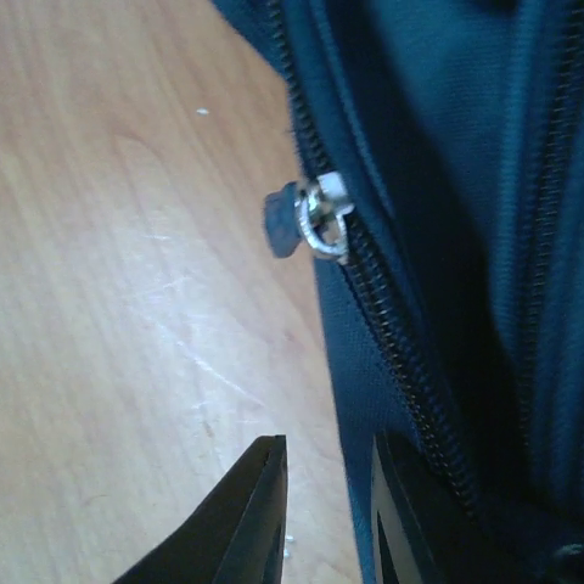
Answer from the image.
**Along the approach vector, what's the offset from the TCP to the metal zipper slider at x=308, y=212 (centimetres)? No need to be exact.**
1 centimetre

